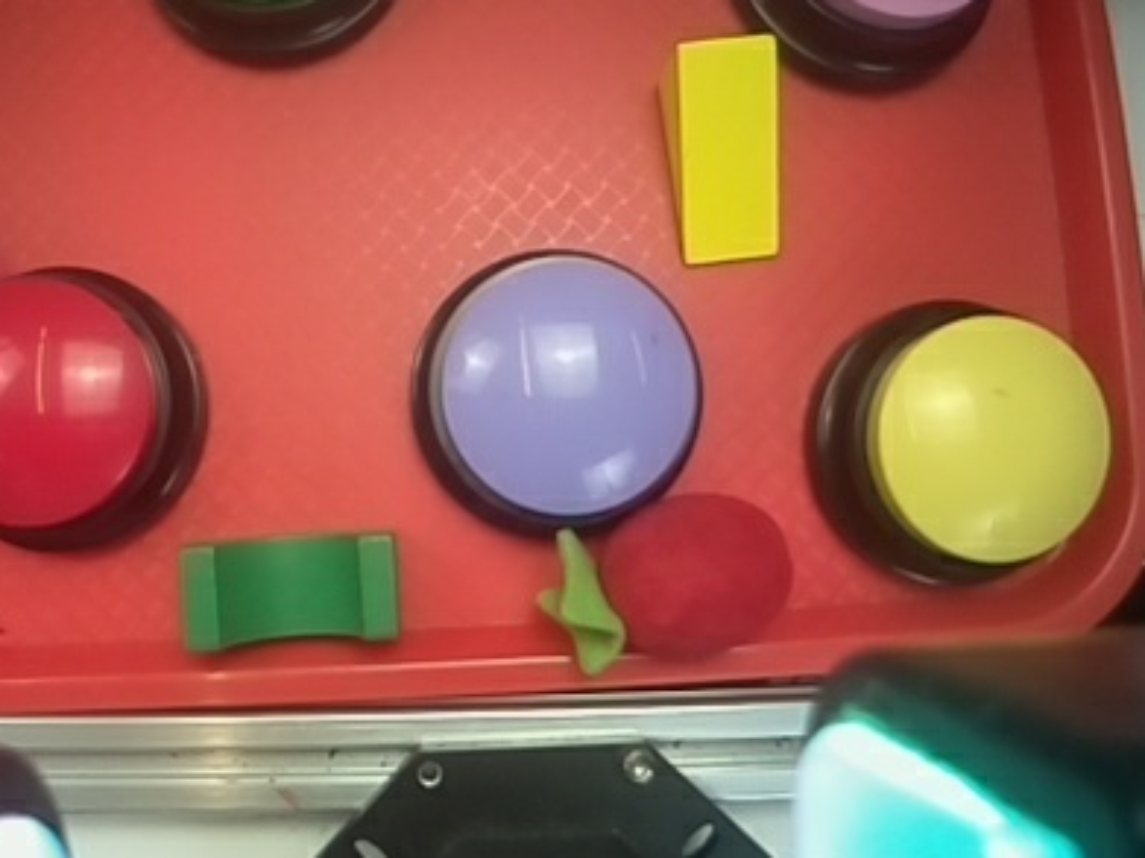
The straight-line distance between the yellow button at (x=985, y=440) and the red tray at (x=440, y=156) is 0.184 metres.
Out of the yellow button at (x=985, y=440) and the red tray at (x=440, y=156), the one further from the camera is the red tray.
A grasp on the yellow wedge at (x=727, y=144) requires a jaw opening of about 0.033 metres.
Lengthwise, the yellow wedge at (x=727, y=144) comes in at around 0.066 metres.
